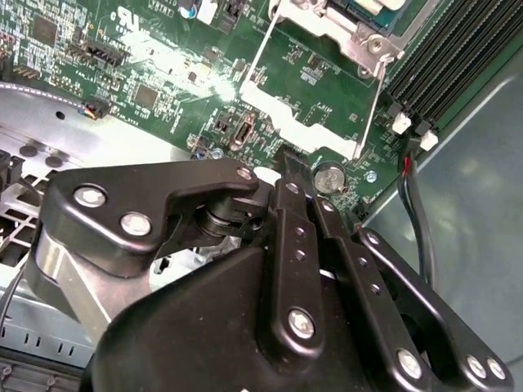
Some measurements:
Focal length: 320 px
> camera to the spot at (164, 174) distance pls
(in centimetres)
About 9.3 cm.
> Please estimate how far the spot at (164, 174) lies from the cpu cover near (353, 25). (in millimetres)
About 125 mm.
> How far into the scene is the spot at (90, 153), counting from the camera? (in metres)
About 0.224 m.
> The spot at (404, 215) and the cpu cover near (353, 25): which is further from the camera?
The spot at (404, 215).
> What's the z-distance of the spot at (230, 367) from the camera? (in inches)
About 2.2 in.
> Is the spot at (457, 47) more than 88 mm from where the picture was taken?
Yes.
